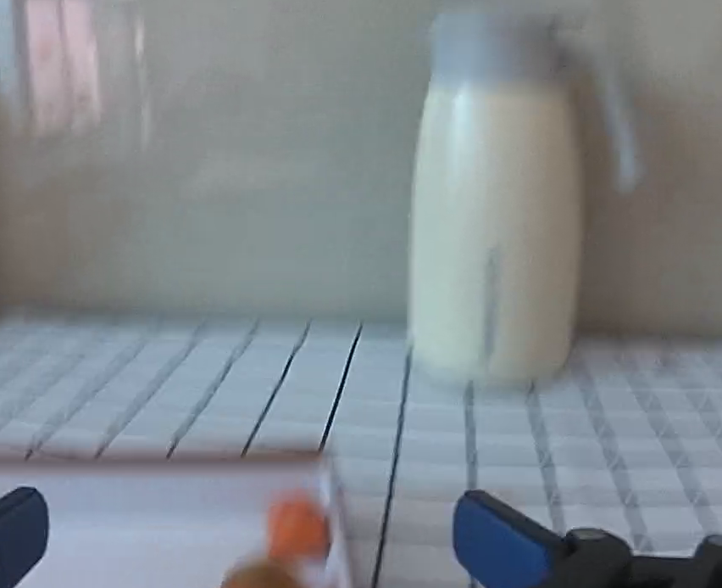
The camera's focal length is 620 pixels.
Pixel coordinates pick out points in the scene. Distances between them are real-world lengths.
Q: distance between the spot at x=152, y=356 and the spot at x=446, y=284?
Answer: About 253 millimetres.
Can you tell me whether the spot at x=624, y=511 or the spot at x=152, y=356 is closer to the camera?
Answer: The spot at x=624, y=511, by the look of it.
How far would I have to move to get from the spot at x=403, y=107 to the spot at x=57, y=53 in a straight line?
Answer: About 341 millimetres, straight-line.
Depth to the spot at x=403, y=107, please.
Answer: The spot at x=403, y=107 sits about 528 millimetres away.
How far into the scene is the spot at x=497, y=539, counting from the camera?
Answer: Roughly 110 millimetres.
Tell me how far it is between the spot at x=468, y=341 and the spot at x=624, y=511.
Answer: Just about 171 millimetres.
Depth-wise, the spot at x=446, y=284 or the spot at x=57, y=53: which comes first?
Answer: The spot at x=446, y=284, I think.
